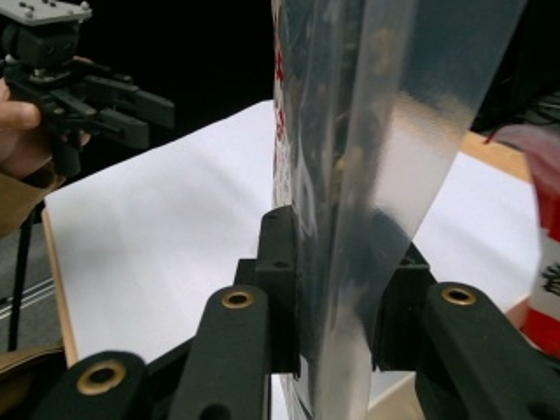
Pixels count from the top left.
How far away from the viewer does the spot at pixel (46, 282) sit? Reply in plain English.
=> The distance from the camera to the spot at pixel (46, 282) comes out to 55.0 in.
How much distance separates the camera from the spot at pixel (555, 251)? Reply in plain English.
=> The z-distance from the camera to the spot at pixel (555, 251) is 8.9 in.
Work out how far the spot at pixel (419, 328) is from the camera's viewpoint. Reply in plain English.
=> The estimated depth of the spot at pixel (419, 328) from the camera is 3.0 in.
distance from camera to the spot at pixel (95, 209)? Reply in plain English.
=> In this image, the depth of the spot at pixel (95, 209) is roughly 21.4 in.
The spot at pixel (223, 328) vs the spot at pixel (511, 319): is the first one nearer the camera?
=> Yes.
From where this photo was taken, how far away is the spot at pixel (95, 200)? Reply in plain English.
=> The distance from the camera to the spot at pixel (95, 200) comes out to 22.1 in.
What's the straight distance from the spot at pixel (419, 328) over to the spot at pixel (223, 328)? Reply in plain English.
=> In the real scene, the spot at pixel (419, 328) and the spot at pixel (223, 328) are separated by 1.6 in, point to point.
